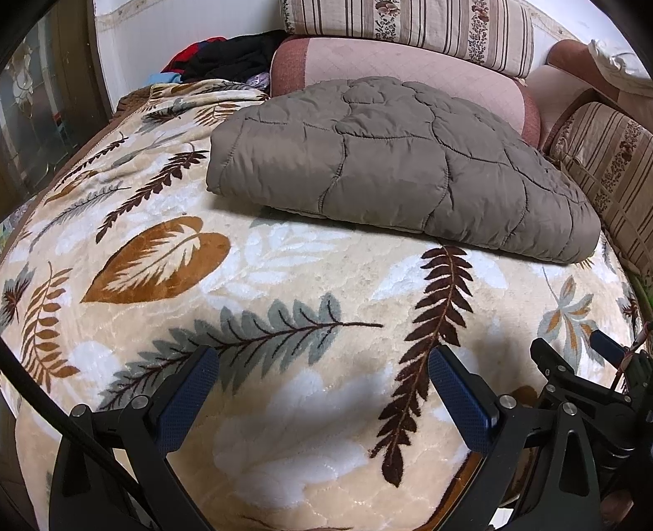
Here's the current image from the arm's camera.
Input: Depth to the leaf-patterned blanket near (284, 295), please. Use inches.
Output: 8
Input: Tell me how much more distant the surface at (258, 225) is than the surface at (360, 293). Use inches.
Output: 2
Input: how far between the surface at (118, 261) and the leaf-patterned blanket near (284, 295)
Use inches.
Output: 8
